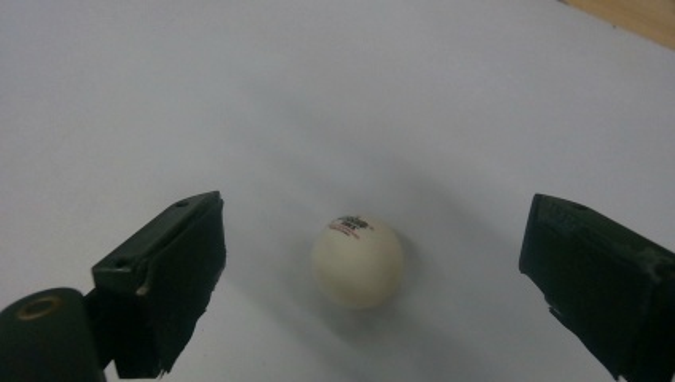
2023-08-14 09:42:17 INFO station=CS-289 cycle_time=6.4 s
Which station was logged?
The logged station is CS-289.

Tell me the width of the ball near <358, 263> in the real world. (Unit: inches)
roughly 1.5 inches

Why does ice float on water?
Ice floats because water expands as it freezes, making ice less dense than liquid water.

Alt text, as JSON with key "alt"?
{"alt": "A small off-white ball with printed markings on a pale surface"}

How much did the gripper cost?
I can't tell the gripper's price from a photo.

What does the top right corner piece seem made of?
Light-coloured wood

